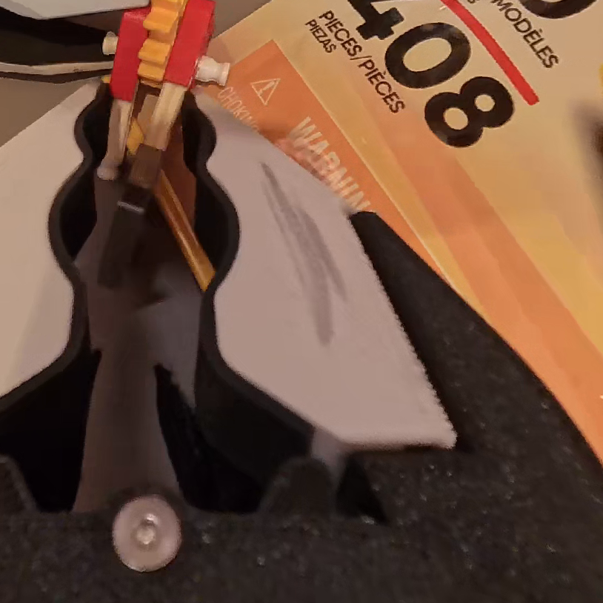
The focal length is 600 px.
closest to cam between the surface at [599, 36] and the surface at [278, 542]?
The surface at [278, 542] is closer to the camera.
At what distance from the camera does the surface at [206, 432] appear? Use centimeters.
Around 8.7 cm.
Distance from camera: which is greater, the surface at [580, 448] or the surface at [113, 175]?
The surface at [113, 175], by depth.
